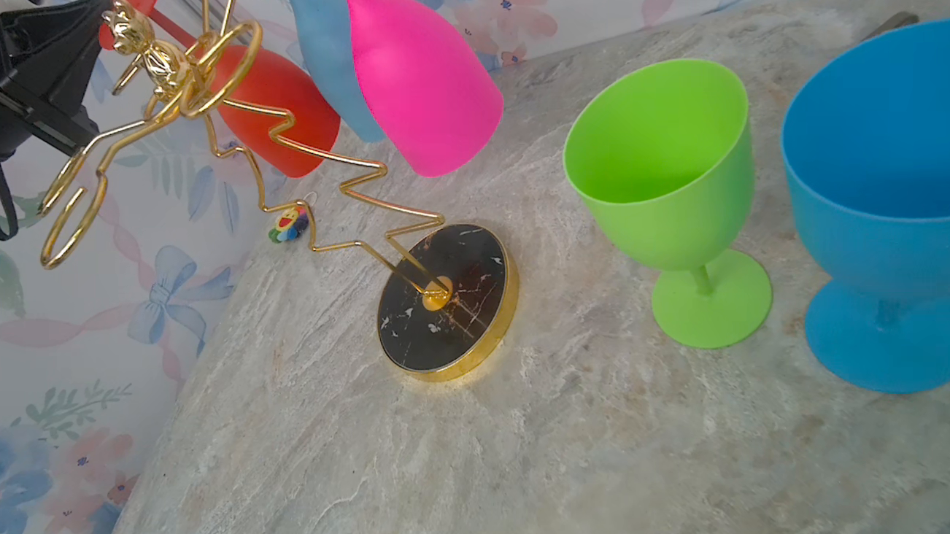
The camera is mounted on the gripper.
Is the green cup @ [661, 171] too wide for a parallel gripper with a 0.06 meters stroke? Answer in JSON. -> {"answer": true}
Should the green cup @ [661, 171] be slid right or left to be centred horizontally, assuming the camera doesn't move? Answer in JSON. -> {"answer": "left"}
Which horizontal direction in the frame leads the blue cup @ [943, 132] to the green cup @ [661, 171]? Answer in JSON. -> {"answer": "left"}
